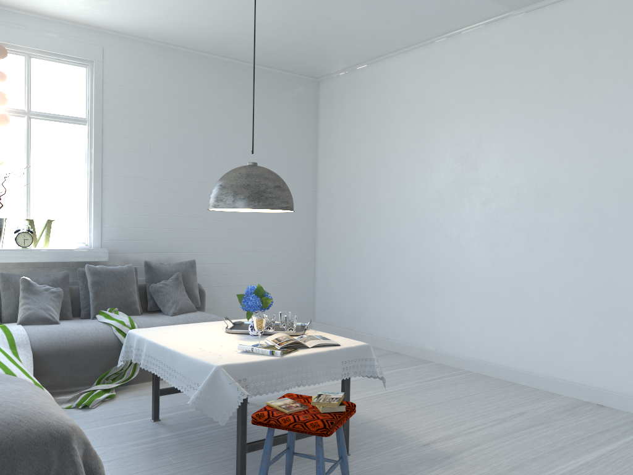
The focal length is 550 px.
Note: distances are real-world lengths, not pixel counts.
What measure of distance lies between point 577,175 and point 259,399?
3.46 meters

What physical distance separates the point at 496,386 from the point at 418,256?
1786mm

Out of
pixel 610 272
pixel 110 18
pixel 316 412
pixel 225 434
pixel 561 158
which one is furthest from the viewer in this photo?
pixel 110 18

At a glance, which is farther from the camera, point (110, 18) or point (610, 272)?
point (110, 18)

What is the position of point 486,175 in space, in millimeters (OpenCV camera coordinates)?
(1769, -745, 5713)

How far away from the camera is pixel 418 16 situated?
5614 mm

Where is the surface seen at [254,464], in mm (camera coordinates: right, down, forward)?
(-382, 1347, 3408)

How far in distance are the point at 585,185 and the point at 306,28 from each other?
331cm

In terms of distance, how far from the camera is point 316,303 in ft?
26.4

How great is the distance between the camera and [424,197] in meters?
6.38

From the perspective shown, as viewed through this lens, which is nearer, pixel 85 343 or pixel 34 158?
pixel 85 343

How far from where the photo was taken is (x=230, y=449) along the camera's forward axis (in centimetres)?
363

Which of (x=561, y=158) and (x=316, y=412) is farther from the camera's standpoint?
(x=561, y=158)

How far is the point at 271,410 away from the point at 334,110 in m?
5.70

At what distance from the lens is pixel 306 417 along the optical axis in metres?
2.63

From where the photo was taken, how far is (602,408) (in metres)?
4.66

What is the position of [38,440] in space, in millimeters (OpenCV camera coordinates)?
(-1339, 931, 2641)

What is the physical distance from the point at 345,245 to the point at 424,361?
2.00m

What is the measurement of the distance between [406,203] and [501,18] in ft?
7.29

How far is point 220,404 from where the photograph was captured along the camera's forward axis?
3.01 metres

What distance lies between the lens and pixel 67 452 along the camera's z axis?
8.82 ft

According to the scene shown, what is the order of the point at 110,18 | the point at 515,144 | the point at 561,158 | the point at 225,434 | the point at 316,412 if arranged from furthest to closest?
the point at 110,18
the point at 515,144
the point at 561,158
the point at 225,434
the point at 316,412

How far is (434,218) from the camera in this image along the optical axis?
6.26 metres
